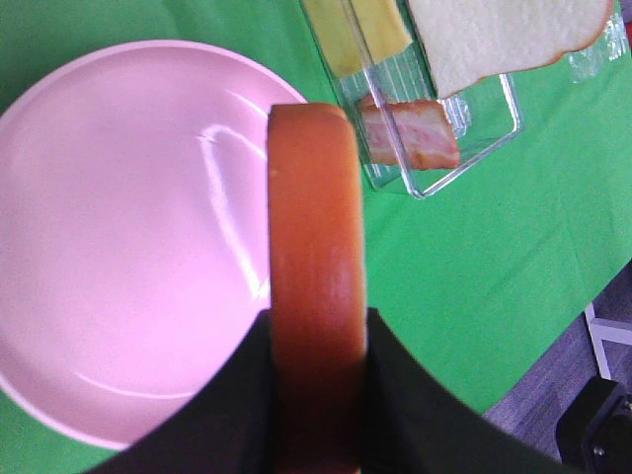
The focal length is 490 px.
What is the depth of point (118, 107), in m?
0.253
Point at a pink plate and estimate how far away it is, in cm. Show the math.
Location: (134, 285)
Edge pixels: (93, 442), (164, 41)
Size in the image = sqrt((164 - 93)^2 + (442 - 41)^2) = 407 px
Physical size ≈ 19.2 cm
Distance = focal length * physical size / size in the image = 490 * 19.2 / 407 = 23.1 cm
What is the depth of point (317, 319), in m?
0.089
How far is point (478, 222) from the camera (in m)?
0.430
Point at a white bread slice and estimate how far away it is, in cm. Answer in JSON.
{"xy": [475, 39], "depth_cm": 35.7}
